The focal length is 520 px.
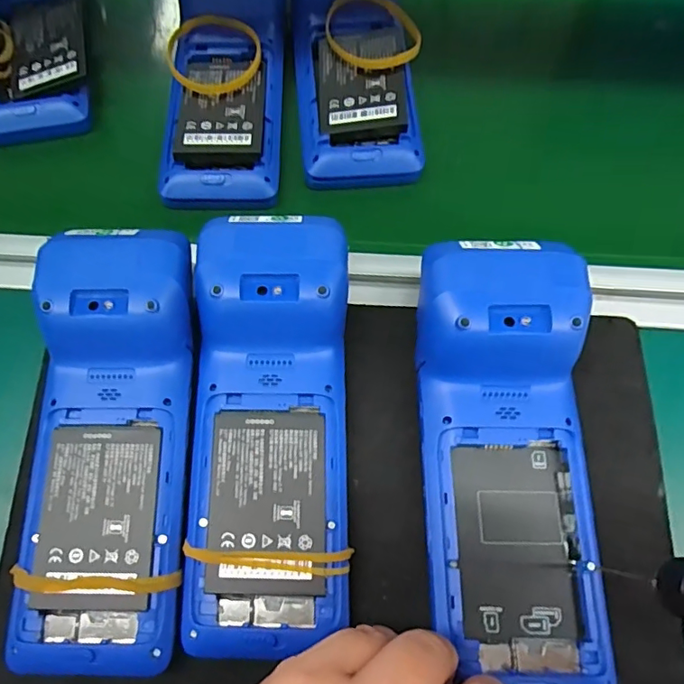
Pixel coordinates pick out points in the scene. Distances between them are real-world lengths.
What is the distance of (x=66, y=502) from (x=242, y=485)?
8.9 centimetres

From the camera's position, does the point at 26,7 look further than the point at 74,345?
Yes

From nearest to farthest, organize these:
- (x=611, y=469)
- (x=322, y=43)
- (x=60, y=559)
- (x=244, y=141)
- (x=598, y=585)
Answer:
1. (x=60, y=559)
2. (x=598, y=585)
3. (x=611, y=469)
4. (x=244, y=141)
5. (x=322, y=43)

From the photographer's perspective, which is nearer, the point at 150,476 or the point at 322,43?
the point at 150,476

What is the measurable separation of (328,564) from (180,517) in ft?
0.26

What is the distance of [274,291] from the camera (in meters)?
0.27

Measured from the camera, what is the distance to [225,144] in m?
0.35

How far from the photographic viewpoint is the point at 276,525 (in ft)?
0.81

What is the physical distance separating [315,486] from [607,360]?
18.7 centimetres

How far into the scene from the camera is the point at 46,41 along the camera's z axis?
37.7 centimetres

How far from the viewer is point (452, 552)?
0.26 metres

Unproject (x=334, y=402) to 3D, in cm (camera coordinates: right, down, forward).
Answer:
(-0.5, 3.3, 27.6)

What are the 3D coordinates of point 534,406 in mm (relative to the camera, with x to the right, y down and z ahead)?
(97, 35, 279)

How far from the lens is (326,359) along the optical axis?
28.4 cm

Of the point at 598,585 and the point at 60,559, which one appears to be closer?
the point at 60,559

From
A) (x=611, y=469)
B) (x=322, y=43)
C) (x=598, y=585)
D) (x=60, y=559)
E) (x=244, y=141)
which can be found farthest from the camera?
(x=322, y=43)

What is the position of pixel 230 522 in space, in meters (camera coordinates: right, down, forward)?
(-0.055, 0.090, 0.246)

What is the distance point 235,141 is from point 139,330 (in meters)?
0.15

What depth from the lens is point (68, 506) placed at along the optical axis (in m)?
0.24

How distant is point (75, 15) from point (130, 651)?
1.413 feet

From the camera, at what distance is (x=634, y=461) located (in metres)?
0.30

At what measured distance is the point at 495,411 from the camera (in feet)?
0.91

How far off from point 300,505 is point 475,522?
8.8cm
